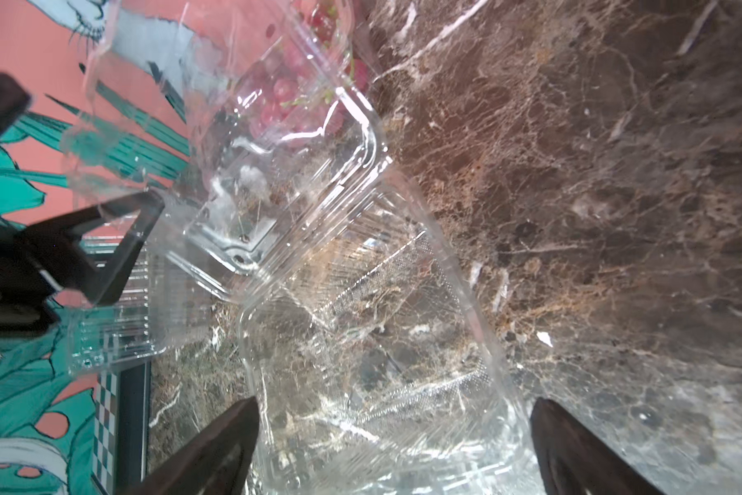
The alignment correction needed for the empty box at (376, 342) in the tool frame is 0.01 meters left and 0.06 meters down.
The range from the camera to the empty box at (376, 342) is 0.21 meters.
